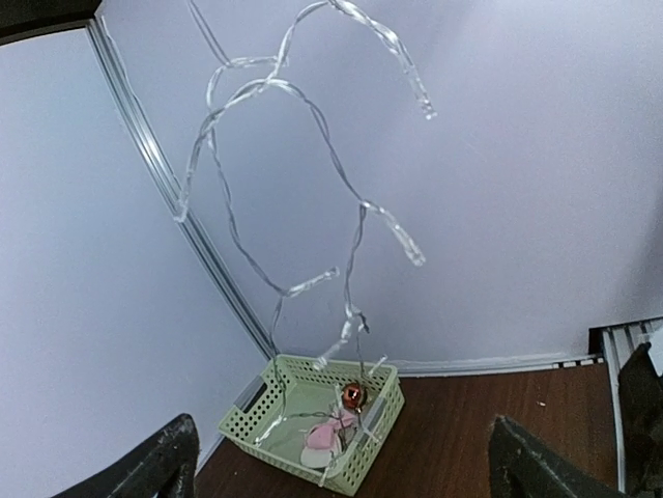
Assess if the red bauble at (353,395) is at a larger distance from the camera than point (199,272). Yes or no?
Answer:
No
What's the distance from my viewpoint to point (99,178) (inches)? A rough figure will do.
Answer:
That's 22 inches.
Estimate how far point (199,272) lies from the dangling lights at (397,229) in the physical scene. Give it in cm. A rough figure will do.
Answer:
Around 46 centimetres.
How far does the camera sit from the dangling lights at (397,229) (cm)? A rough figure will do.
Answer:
The depth is 53 centimetres.
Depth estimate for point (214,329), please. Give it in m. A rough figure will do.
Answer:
0.74 metres, roughly.
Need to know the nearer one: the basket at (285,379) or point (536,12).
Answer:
Should be point (536,12).
